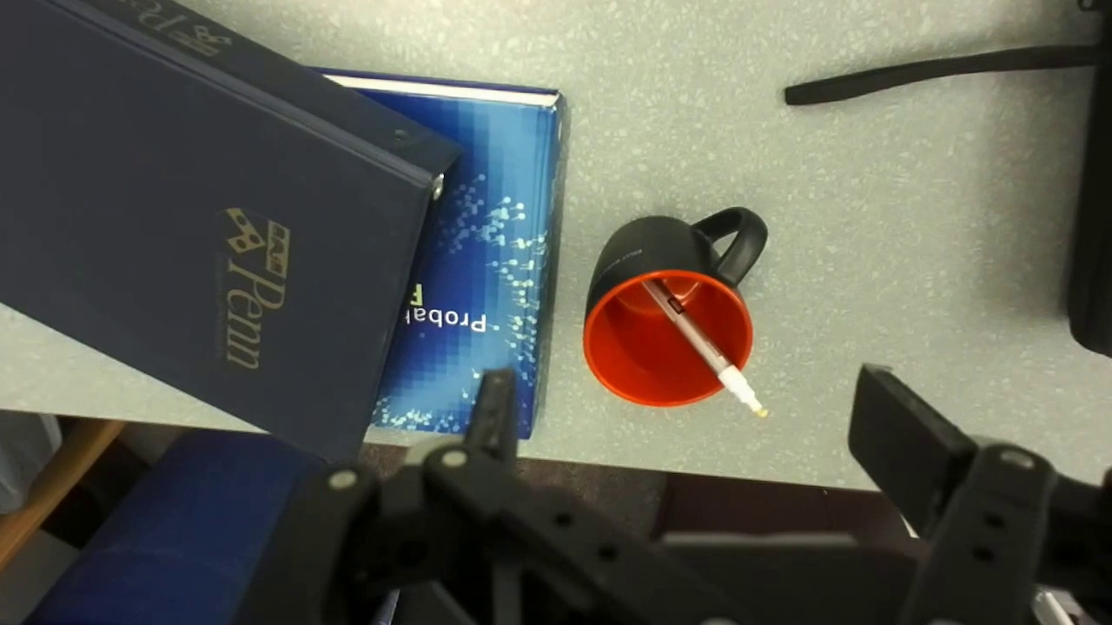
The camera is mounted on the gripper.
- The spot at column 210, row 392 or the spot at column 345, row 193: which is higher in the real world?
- The spot at column 345, row 193
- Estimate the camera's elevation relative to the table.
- 36 cm
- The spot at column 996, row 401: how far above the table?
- 0 cm
